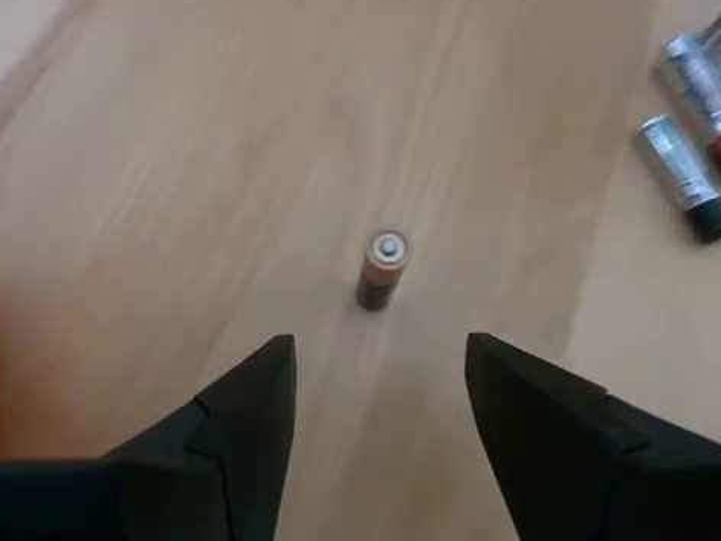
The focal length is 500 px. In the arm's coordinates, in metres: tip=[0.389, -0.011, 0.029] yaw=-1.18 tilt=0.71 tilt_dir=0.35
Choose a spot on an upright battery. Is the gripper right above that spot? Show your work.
Upright battery: at (382, 269)
Where the gripper would land: (364, 374)
Gap right in the picture ≈ 0.001 m
Gap up in the picture ≈ 0.017 m
Picture right, in the arm's axes = (cos(yaw), sin(yaw)) = (cos(-1.18), sin(-1.18)) = (0.381, -0.925)
Picture up, in the arm's axes = (-sin(yaw), cos(yaw)) = (0.925, 0.381)
Move = gap right × picture right + gap up × picture up = 0.001 × (0.381, -0.925) + 0.017 × (0.925, 0.381) = (0.016, 0.006) m
New position = tip + move = (0.389, -0.011) + (0.016, 0.006) = (0.405, -0.005) m
Distance to move = √(0.016² + 0.006²) = 0.017 m
Lined up (within 0.02 m)? 0.017 < 0.02, so yes
